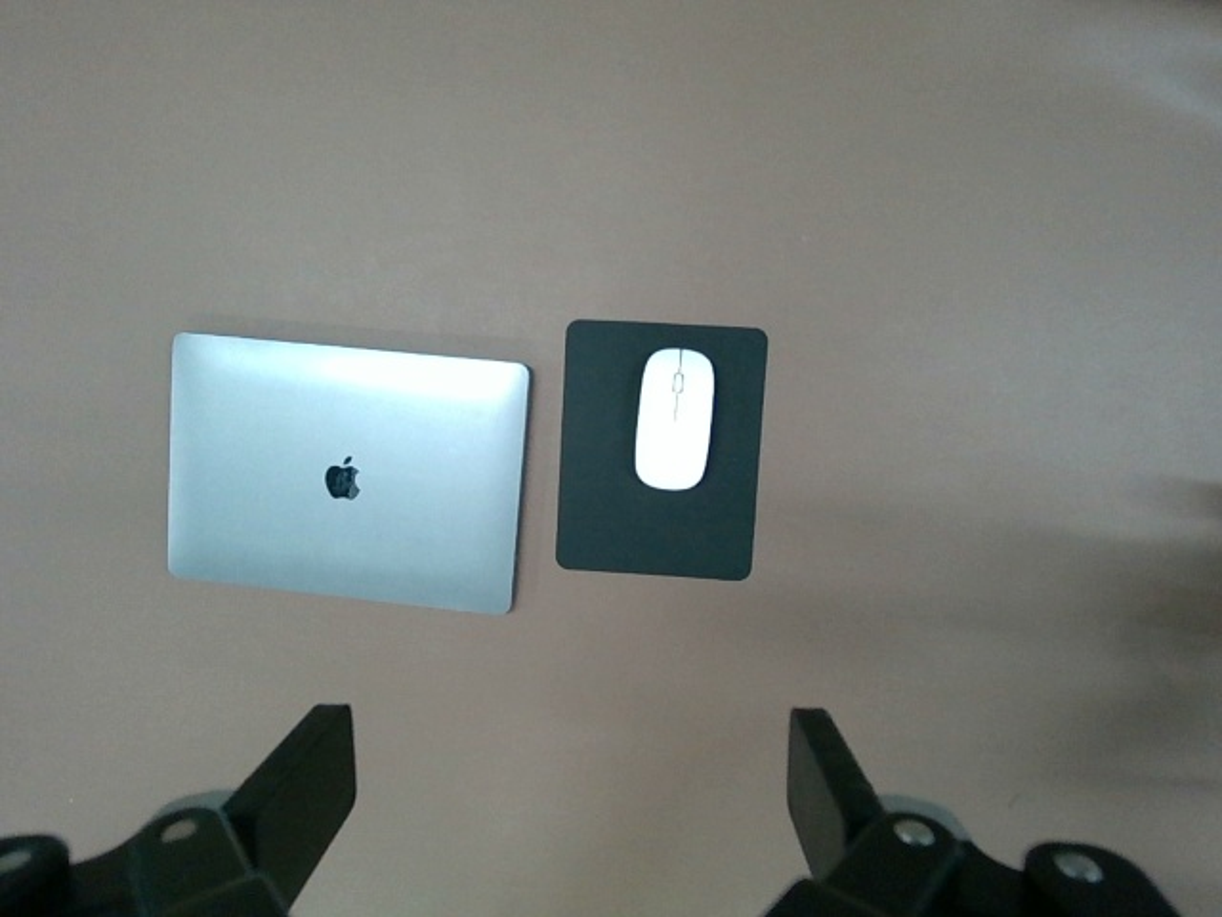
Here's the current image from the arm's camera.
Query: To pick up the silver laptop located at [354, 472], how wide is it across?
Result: 0.210 m
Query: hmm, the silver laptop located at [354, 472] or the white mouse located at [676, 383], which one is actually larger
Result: The silver laptop
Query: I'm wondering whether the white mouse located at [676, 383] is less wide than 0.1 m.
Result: Yes
